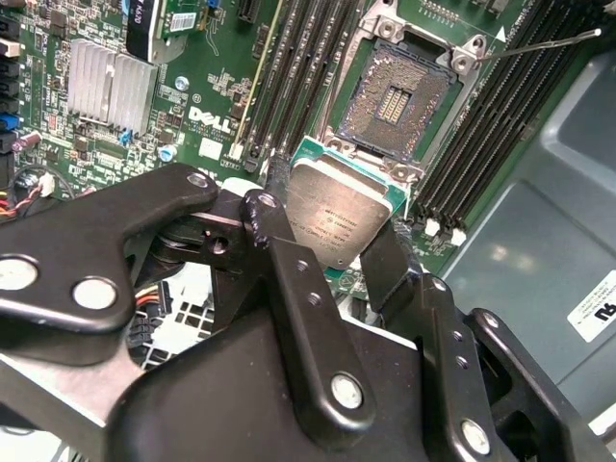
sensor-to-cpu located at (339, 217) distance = 148 mm
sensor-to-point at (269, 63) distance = 215 mm
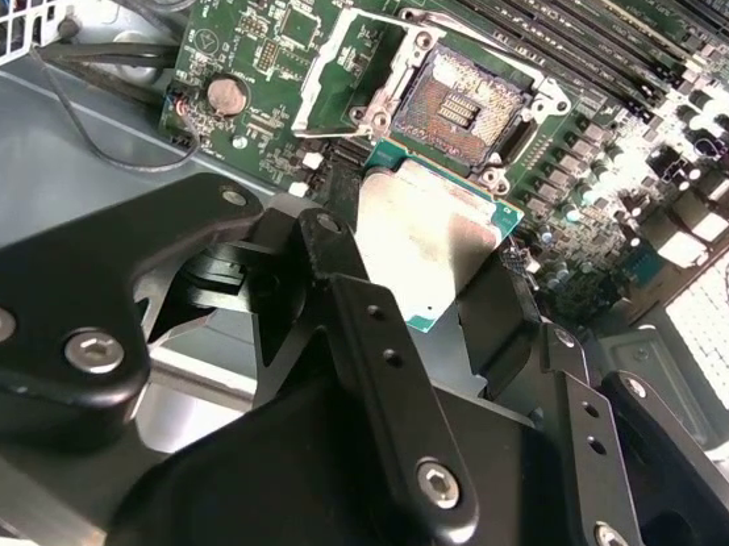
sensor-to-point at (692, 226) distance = 283 mm
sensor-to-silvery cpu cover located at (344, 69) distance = 268 mm
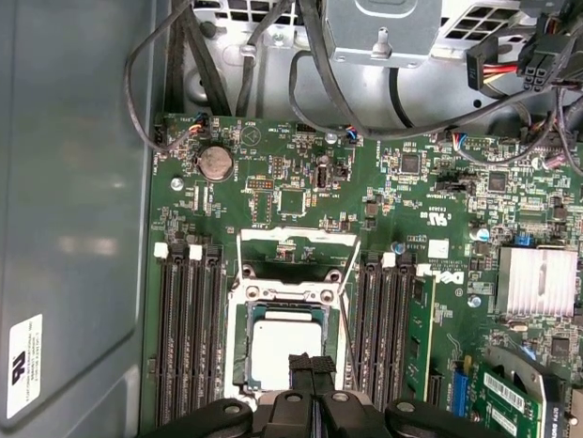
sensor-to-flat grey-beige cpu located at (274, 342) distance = 226 mm
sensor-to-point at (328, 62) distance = 166 mm
